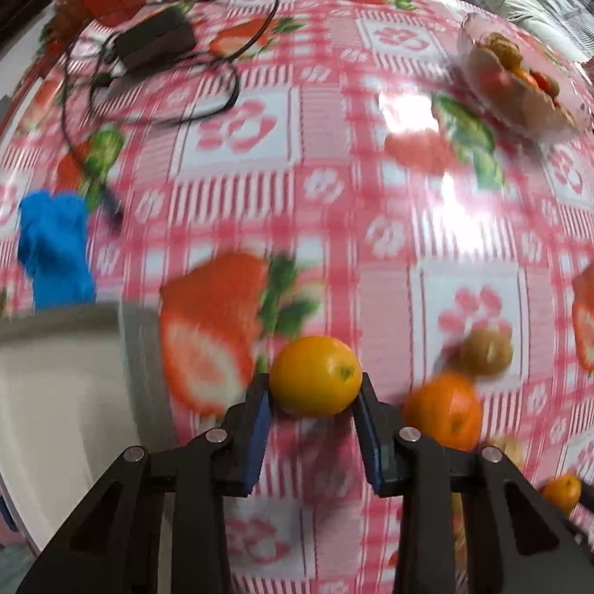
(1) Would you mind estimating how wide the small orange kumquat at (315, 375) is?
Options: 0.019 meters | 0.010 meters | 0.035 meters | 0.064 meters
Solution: 0.035 meters
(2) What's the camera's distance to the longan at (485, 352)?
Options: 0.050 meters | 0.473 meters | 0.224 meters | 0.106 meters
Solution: 0.106 meters
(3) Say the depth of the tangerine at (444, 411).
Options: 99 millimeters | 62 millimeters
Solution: 99 millimeters
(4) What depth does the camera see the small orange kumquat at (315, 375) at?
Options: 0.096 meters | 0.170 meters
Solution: 0.096 meters
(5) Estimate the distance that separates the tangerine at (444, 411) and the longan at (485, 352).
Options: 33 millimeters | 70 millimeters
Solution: 33 millimeters
